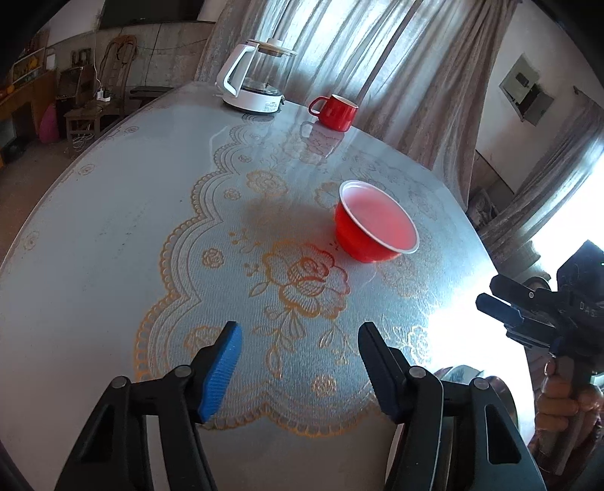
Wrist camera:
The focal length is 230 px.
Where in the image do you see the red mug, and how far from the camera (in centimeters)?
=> 336,111, 49 centimetres
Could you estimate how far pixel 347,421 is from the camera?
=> 16 centimetres
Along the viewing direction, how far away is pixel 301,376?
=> 17 centimetres
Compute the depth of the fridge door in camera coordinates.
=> not visible
